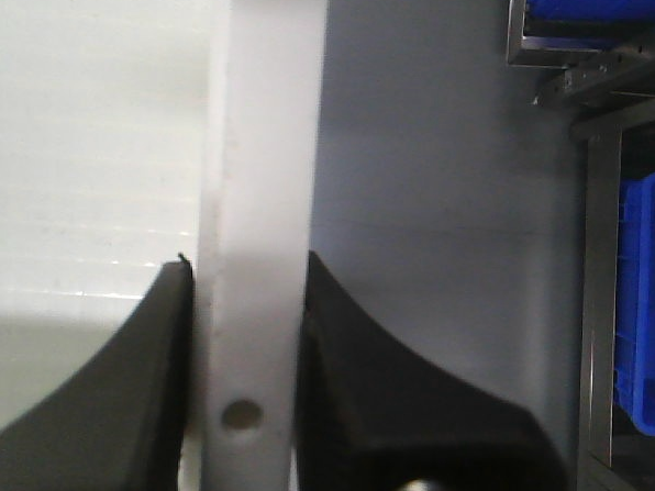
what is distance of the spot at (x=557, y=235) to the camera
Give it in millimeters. Around 949 mm.
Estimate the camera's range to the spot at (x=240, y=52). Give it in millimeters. It's about 87 mm away.
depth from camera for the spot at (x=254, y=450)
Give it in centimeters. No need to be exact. 9 cm.
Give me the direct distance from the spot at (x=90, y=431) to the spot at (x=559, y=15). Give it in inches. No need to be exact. Approximately 42 in.
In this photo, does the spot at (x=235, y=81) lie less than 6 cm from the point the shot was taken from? no
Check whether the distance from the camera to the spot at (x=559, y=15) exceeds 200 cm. no
